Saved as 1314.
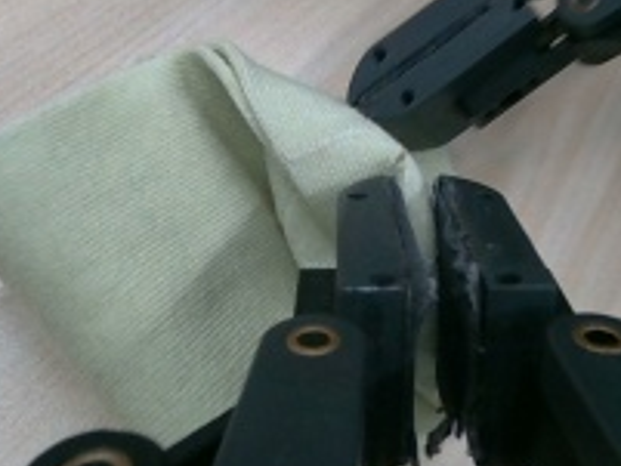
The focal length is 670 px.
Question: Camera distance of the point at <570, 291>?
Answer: The depth is 157 millimetres.

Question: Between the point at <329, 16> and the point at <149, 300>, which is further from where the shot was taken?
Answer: The point at <329, 16> is the more distant one.

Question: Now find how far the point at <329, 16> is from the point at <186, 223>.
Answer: About 101 millimetres.

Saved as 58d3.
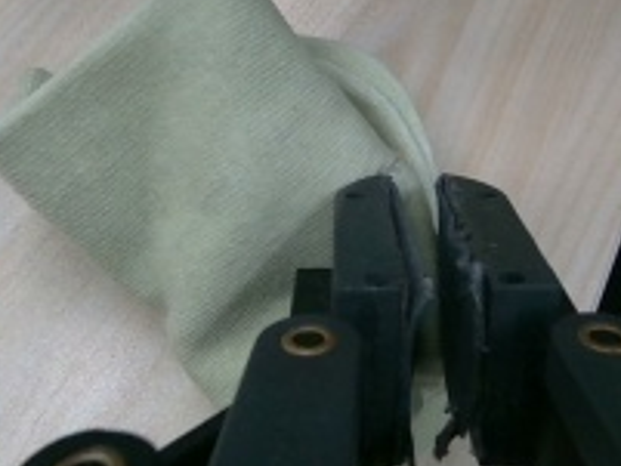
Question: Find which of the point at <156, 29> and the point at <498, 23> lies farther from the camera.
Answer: The point at <498, 23>, by depth.

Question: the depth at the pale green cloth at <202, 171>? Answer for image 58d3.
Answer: Depth: 103 millimetres.

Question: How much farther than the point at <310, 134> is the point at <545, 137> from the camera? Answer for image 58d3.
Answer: 45 millimetres, approximately.

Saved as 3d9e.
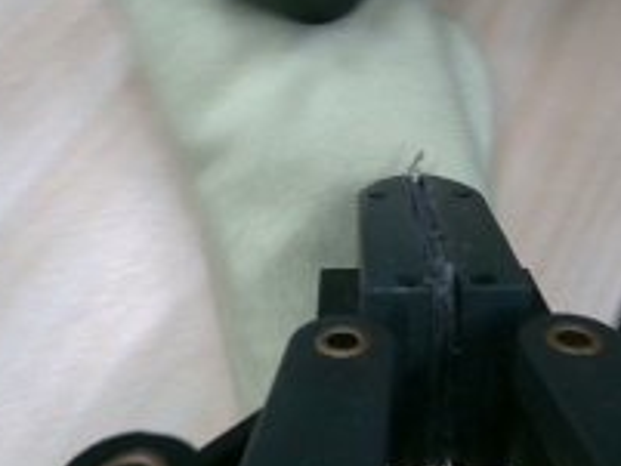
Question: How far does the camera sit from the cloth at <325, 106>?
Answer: Depth: 109 millimetres.

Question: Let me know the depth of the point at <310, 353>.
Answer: 63 millimetres or so.

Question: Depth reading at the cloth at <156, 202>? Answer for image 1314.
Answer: It's about 94 millimetres away.

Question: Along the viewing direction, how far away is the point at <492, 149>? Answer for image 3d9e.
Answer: Roughly 142 millimetres.

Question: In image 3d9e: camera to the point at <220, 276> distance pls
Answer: About 109 millimetres.

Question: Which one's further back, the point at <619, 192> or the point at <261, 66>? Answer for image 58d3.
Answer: The point at <619, 192>.

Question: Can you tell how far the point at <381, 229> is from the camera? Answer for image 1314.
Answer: About 81 millimetres.

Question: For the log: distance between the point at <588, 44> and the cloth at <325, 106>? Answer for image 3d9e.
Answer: That's roughly 82 millimetres.

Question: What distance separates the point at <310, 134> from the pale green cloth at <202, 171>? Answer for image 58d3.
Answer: 17 millimetres

